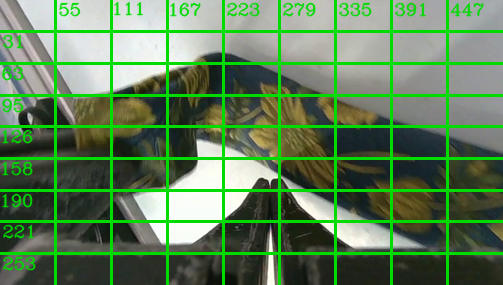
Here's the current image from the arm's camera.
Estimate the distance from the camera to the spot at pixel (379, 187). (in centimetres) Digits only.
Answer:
11.2
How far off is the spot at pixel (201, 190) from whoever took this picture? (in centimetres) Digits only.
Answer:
19.9
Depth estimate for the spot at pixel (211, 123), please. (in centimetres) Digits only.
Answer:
15.3
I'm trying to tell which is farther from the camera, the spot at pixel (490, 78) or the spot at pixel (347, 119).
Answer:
spot at pixel (347, 119)
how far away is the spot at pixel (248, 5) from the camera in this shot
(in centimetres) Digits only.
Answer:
14.0
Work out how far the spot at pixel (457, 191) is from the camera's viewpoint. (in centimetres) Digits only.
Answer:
9.6
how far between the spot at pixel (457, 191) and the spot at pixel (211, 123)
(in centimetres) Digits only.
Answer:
9.8
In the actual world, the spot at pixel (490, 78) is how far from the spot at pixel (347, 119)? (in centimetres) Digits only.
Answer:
4.4
